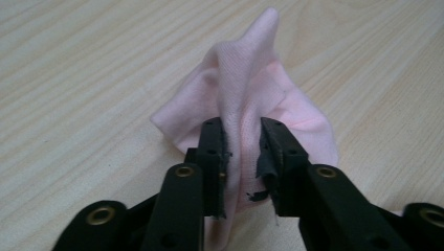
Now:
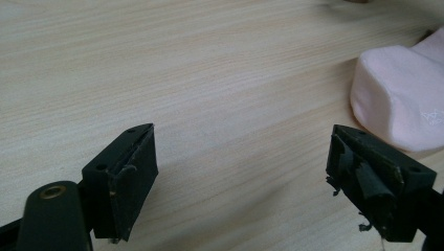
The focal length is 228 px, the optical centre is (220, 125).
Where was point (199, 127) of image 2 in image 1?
out of view
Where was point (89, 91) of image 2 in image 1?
out of view
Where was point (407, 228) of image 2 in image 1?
on the gripper
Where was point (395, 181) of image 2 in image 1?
on the gripper
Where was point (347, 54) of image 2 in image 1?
out of view
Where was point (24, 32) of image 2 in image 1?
out of view
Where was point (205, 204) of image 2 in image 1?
out of view
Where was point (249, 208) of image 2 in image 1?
out of view
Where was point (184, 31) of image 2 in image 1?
out of view
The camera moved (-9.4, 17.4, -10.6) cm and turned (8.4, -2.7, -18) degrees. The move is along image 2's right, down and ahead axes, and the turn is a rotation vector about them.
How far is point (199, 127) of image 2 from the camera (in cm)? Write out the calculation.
In image 1: out of view, so can't triangulate
Depth ≈ 12.3 cm
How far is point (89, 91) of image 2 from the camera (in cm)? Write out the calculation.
In image 1: out of view, so can't triangulate
Depth ≈ 12.2 cm
